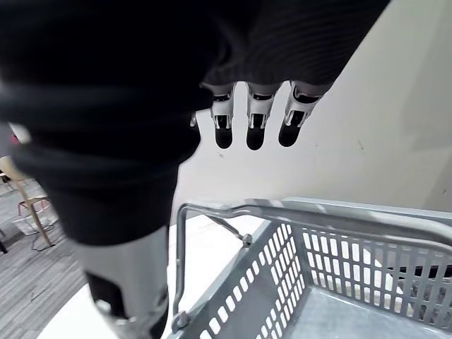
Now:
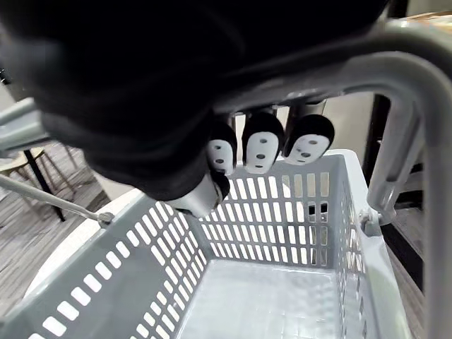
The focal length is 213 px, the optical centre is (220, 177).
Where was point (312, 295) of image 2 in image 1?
out of view
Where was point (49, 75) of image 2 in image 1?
on the gripper
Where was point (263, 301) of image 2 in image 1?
out of view
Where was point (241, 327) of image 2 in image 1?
out of view
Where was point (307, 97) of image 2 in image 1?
on the gripper
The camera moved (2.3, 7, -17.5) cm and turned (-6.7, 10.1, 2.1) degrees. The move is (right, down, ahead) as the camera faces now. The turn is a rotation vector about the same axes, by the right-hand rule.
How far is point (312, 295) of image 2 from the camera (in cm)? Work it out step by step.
In image 1: out of view, so can't triangulate
Depth by eye ≈ 29.3 cm
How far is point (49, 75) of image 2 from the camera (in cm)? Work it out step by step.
In image 1: it moves with the camera, so can't triangulate
Depth by eye ≈ 4.6 cm
